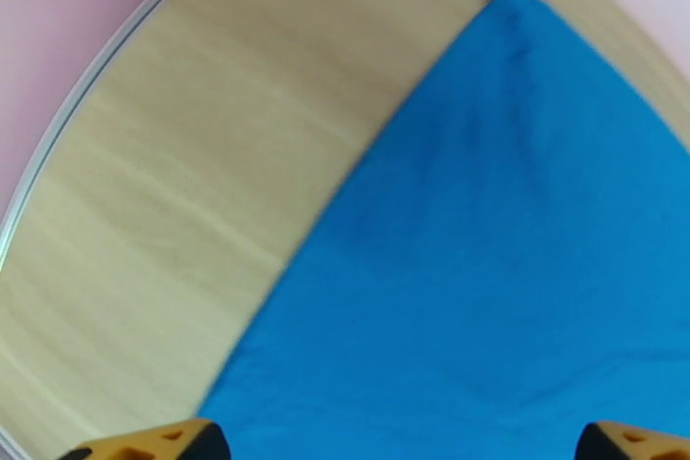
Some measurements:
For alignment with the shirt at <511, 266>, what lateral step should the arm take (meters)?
Right by 0.081 m.
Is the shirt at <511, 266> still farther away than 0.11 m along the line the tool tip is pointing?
Yep.
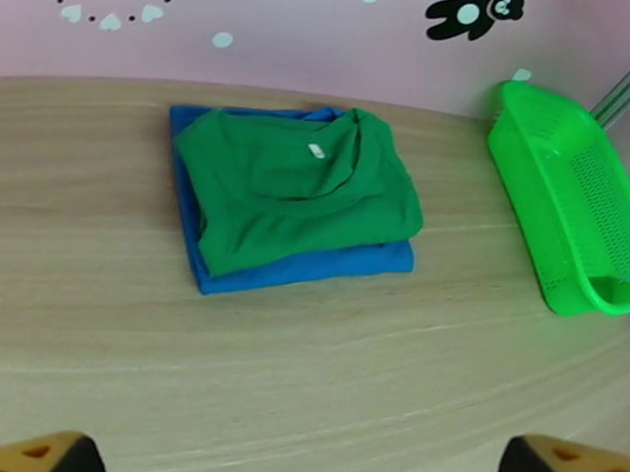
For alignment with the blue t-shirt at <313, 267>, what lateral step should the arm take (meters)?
Right by 0.016 m.
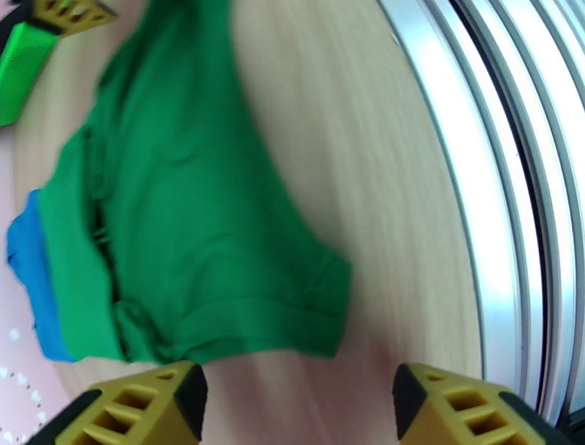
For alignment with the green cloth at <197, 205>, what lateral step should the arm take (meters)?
Left by 0.060 m.
